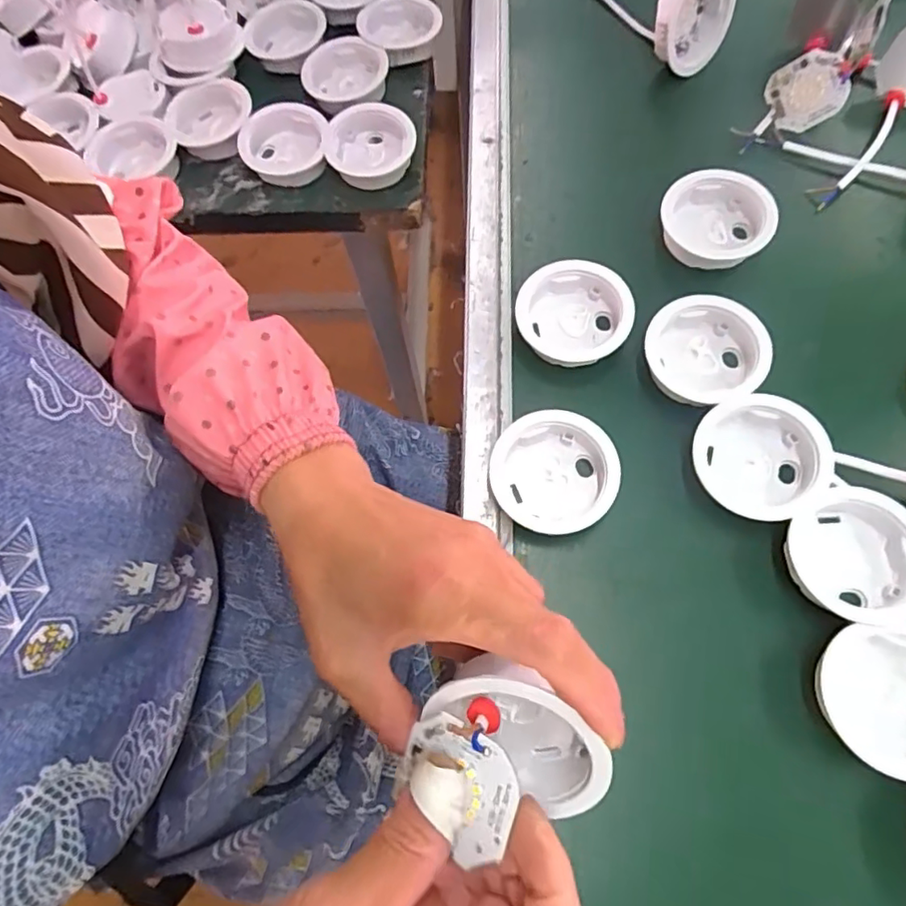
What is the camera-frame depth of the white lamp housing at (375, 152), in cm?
46.3
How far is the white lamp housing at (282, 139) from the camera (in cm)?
46.6
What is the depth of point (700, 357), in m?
0.343
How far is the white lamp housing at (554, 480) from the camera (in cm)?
34.3
